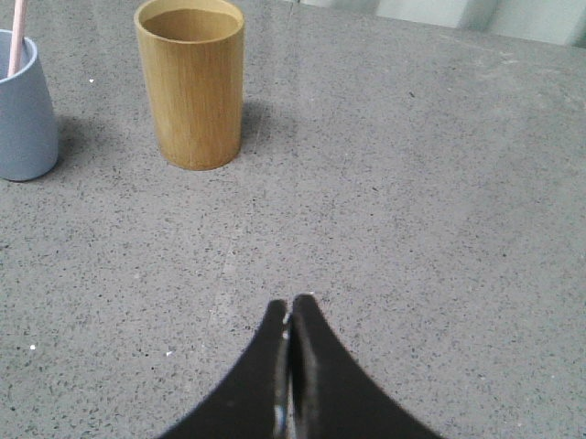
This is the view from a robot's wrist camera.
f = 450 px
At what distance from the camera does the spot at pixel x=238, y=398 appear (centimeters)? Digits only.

7.1

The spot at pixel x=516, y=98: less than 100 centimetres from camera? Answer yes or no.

yes

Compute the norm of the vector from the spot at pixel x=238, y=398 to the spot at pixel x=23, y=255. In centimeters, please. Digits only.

33.2

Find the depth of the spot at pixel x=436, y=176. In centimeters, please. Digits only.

44.9

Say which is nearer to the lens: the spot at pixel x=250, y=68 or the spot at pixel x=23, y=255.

spot at pixel x=23, y=255

